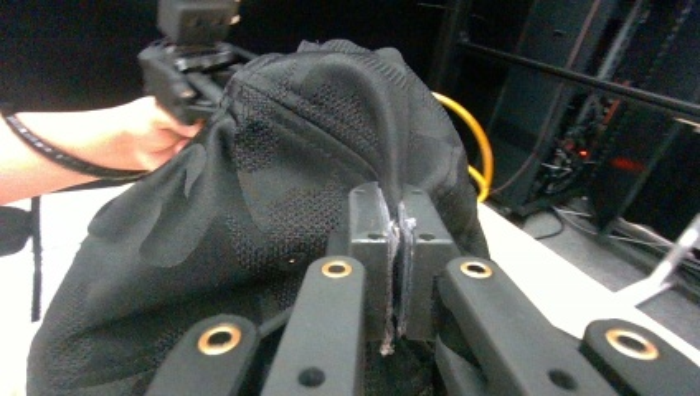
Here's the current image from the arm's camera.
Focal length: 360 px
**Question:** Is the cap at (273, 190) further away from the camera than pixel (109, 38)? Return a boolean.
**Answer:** false

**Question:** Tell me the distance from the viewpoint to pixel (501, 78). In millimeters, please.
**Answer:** roughly 1611 millimeters

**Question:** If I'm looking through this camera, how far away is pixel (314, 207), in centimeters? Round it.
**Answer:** roughly 11 centimeters

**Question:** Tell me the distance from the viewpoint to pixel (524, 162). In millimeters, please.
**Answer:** roughly 1657 millimeters

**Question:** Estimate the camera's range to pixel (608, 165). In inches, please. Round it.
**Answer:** roughly 71 inches

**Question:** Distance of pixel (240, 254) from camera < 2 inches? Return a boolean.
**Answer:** false

